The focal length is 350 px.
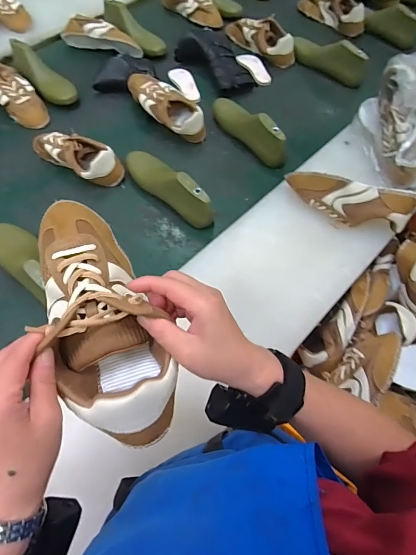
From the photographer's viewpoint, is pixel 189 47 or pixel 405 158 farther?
pixel 189 47

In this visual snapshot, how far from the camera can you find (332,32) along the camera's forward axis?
3.802 ft

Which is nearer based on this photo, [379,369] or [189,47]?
[379,369]

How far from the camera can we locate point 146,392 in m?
0.27

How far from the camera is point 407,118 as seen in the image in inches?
26.39

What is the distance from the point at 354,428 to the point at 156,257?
0.50 metres

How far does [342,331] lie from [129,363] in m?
0.48

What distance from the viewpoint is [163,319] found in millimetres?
299

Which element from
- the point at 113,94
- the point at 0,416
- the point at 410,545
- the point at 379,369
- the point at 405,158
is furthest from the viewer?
the point at 113,94

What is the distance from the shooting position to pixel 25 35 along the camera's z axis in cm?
101.0

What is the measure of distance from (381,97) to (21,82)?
85.1 cm

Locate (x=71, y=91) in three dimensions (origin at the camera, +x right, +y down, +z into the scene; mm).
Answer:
(-351, -479, 887)

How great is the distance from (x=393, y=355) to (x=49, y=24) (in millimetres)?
1260

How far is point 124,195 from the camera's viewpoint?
0.79 m

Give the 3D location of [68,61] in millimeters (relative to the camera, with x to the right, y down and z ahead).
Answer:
(-412, -639, 1019)

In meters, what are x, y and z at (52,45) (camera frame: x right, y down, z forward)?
(-0.475, -0.708, 1.047)

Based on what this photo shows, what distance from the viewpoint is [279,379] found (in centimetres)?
31.0

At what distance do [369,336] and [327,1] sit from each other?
1.08 metres

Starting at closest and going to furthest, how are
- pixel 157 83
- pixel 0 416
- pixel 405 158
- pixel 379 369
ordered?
pixel 0 416 → pixel 379 369 → pixel 405 158 → pixel 157 83

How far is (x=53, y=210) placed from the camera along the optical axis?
35.6cm

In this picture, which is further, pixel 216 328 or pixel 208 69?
pixel 208 69

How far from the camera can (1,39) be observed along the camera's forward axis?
98.1 cm

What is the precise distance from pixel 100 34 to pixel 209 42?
0.30 meters
